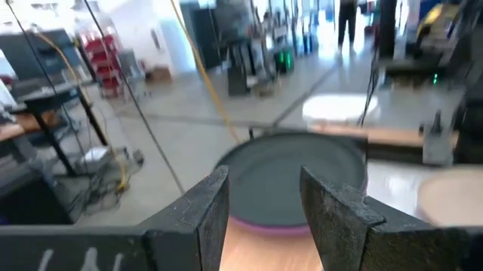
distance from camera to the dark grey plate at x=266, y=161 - 13in
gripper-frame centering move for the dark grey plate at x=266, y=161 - right: 1in and down: 4in
